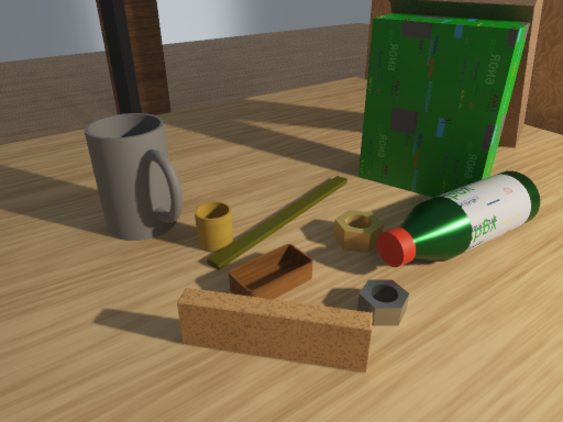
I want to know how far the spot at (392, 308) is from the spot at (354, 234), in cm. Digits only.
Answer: 9
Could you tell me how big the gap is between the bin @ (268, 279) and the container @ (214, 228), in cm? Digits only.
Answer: 5
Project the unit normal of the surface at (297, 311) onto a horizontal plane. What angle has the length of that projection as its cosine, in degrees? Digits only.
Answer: 90
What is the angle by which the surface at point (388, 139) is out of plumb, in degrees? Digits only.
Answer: 0
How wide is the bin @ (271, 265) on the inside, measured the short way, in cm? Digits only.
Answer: 3
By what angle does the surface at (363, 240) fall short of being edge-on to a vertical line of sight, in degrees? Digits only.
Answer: 0
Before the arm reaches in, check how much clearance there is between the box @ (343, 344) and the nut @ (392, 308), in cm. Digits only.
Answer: 3
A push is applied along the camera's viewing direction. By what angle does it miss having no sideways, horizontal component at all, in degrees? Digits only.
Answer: 60
